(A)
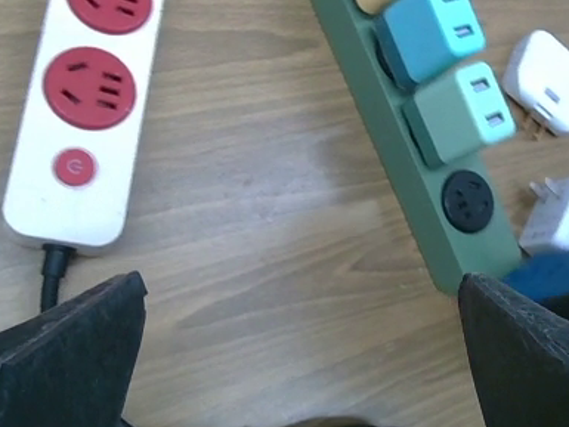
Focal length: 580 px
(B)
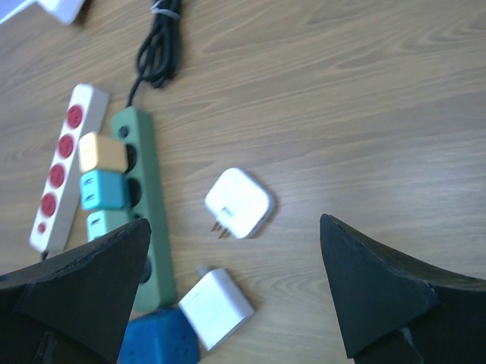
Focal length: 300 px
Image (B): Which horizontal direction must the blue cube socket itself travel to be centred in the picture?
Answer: Right
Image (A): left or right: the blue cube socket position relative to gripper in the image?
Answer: Right
